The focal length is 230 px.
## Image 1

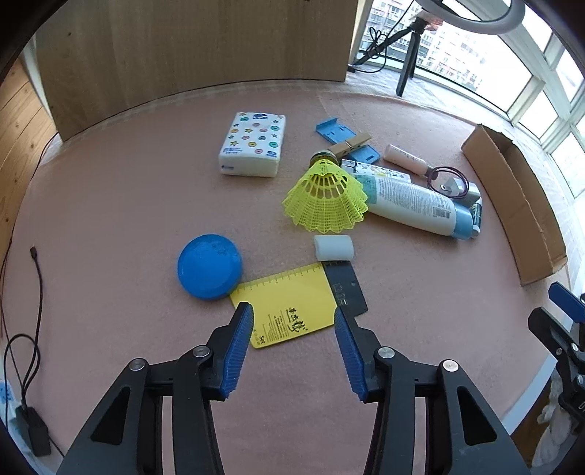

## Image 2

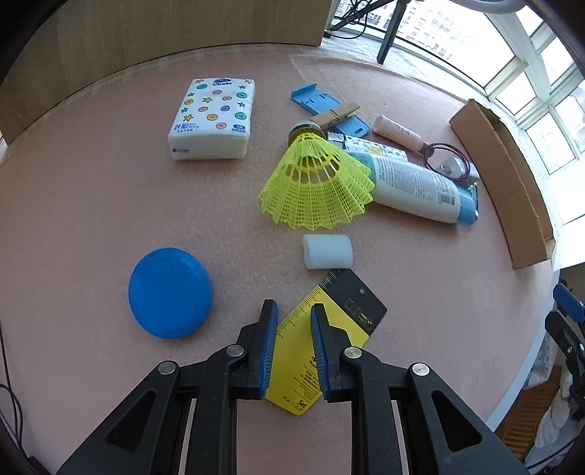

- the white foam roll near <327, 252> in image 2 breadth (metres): 0.021
